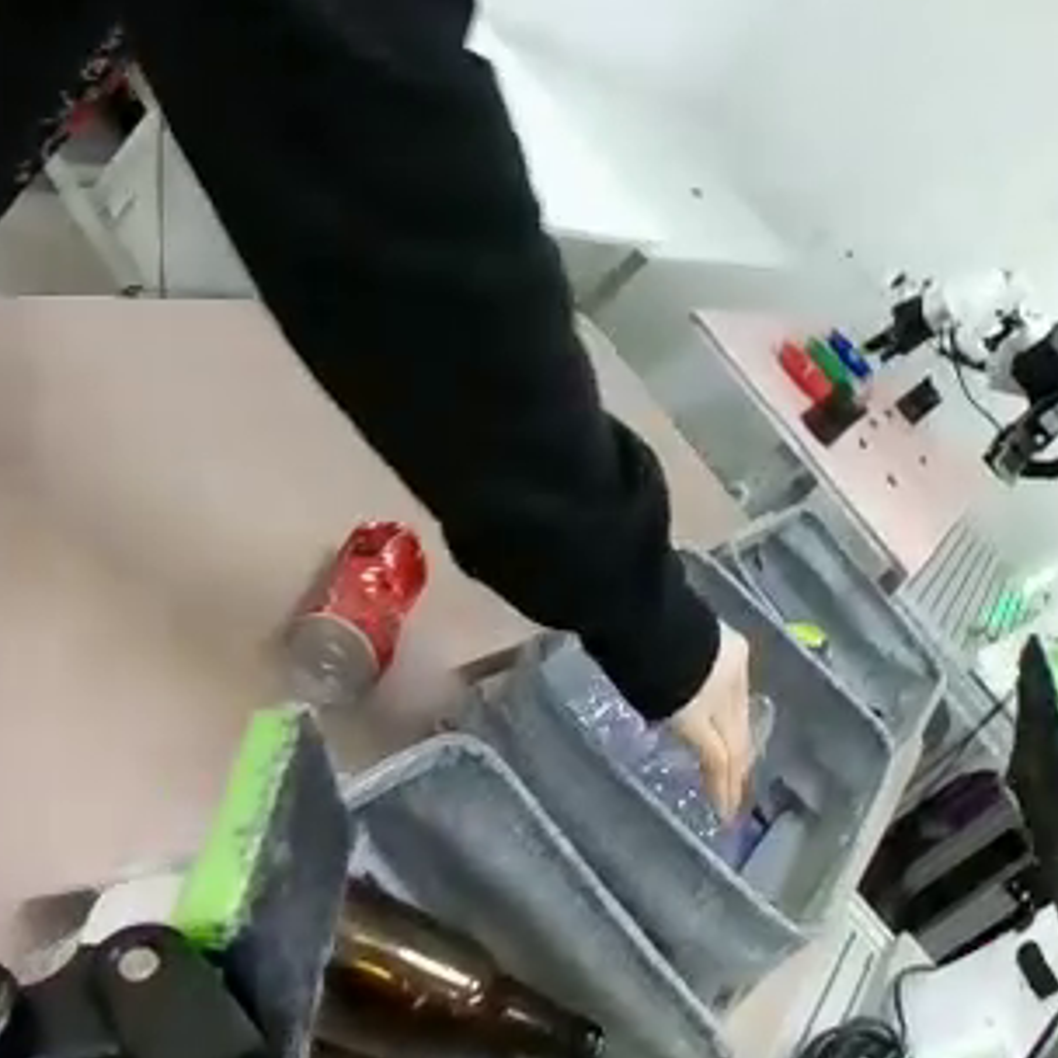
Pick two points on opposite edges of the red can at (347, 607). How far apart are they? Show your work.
True span ≈ 4.6 cm
Opposite edges: (316, 592), (397, 632)
Span in pixels = √((397 - 316)² + (632 - 592)²) = 90 px
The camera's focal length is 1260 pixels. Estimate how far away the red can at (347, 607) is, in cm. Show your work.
Depth = focal length × true span / span in pixels = 1260 × 4.6 / 90 = 64.4 cm
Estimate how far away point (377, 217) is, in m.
0.452
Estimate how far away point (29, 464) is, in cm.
57.4
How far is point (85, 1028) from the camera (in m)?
0.088
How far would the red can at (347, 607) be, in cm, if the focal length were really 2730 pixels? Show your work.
Depth = focal length × true span / span in pixels = 2730 × 4.6 / 90 = 139.5 cm
